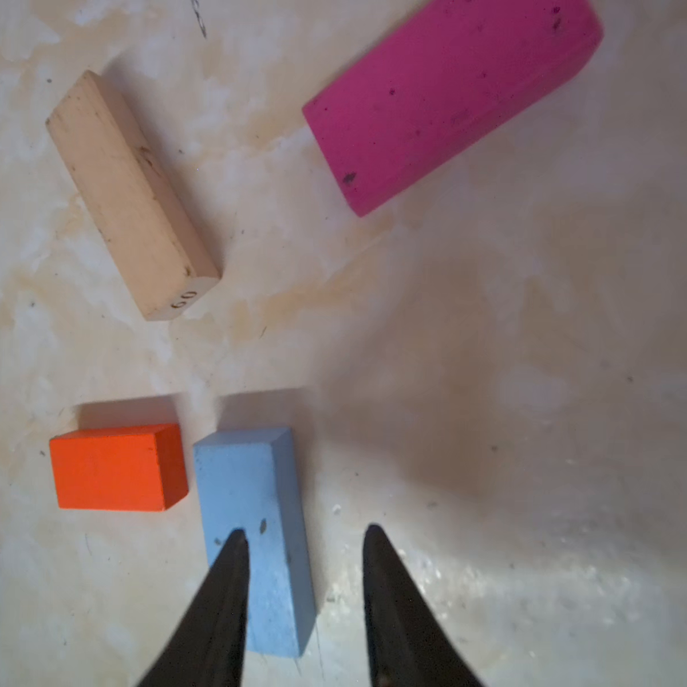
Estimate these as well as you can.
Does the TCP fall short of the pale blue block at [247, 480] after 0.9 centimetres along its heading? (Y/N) Y
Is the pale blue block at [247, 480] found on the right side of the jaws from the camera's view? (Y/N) N
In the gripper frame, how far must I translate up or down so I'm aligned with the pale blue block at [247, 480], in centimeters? up by 0.3 centimetres
